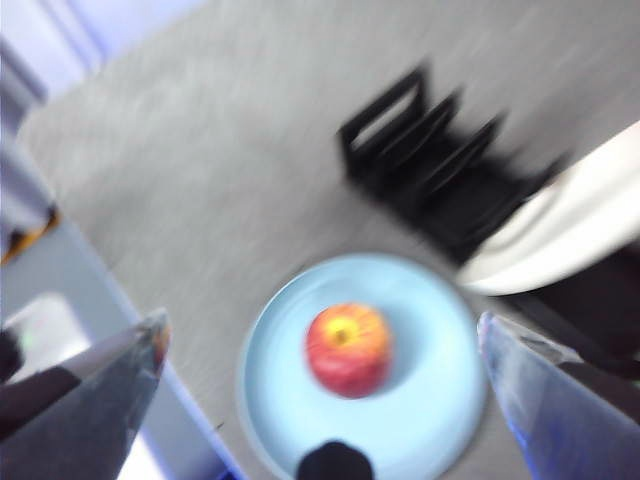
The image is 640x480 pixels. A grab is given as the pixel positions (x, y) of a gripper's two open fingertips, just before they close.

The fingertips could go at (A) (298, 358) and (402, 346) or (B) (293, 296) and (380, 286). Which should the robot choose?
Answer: A

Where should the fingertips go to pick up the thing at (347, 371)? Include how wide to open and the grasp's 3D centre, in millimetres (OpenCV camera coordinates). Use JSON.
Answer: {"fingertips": [[297, 374], [400, 333]], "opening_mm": 88, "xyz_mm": [17, 91, 359]}

